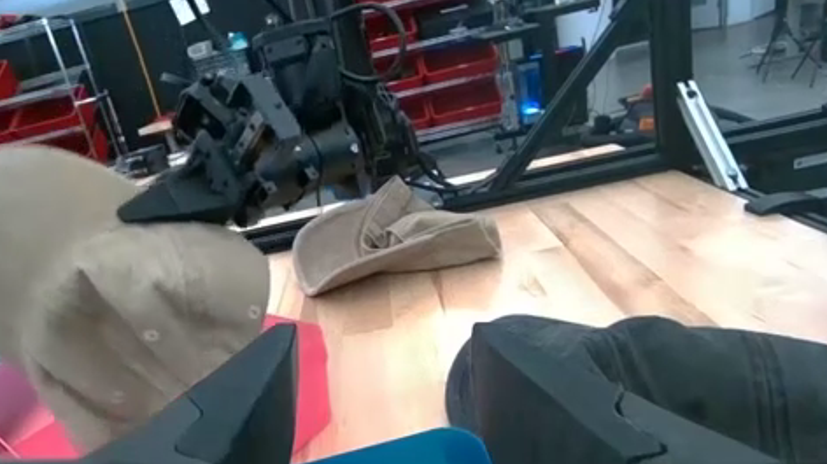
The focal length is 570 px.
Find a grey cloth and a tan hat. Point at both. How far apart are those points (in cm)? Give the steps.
Grey cloth: pixel (764, 387), depth ≈ 28.2 cm
Tan hat: pixel (384, 233), depth ≈ 64.3 cm
Difference across the image ≈ 18.4 cm
Depth difference = 64.3 - 28.2 = 36.1 cm
Straight-line distance = √(difference across the image² + depth difference²) = √(18.4² + 36.1²) = 40.5 cm
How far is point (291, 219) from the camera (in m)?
0.87
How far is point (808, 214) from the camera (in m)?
0.54
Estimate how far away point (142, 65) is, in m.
4.23
